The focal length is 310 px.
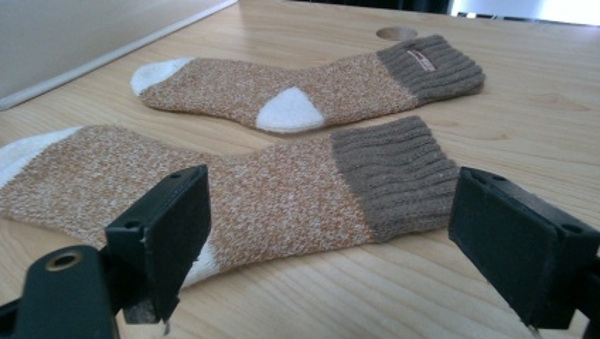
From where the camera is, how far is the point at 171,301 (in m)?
0.072

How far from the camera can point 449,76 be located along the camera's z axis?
0.251 meters

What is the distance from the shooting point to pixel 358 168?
18.4 cm

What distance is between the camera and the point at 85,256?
0.200ft

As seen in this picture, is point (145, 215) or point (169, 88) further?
point (169, 88)

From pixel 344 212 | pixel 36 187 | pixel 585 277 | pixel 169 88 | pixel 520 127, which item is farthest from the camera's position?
pixel 169 88

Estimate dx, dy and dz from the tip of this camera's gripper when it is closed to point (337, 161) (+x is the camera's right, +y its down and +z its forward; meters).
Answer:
(0.015, -0.011, 0.080)

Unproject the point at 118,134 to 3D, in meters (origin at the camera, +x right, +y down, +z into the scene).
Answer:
(-0.139, -0.026, 0.234)

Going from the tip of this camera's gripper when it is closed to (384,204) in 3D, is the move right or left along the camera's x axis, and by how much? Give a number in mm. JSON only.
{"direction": "right", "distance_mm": 36}

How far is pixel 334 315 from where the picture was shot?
0.138 metres

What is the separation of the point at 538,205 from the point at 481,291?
90mm

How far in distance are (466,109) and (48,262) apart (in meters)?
0.269

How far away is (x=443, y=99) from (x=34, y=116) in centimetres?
38.4

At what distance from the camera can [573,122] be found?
0.733 ft

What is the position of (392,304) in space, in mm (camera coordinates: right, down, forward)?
(42, 62, 139)

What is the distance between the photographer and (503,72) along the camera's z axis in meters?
0.284

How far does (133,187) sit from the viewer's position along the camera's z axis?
0.641ft

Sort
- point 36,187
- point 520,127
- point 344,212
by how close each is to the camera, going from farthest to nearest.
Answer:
point 520,127 → point 36,187 → point 344,212

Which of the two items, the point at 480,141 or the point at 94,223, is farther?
the point at 480,141

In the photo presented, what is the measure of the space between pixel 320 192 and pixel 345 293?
2.25 inches

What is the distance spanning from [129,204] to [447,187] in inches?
7.19

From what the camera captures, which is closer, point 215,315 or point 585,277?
point 585,277

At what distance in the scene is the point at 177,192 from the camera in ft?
0.255

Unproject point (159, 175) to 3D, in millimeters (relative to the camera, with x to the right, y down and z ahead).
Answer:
(-91, 4, 199)

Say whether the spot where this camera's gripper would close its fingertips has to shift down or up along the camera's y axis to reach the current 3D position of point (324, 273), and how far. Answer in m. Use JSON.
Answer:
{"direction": "down", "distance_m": 0.045}

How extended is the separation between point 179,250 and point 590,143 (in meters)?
0.263

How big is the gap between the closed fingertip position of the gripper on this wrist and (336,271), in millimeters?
61
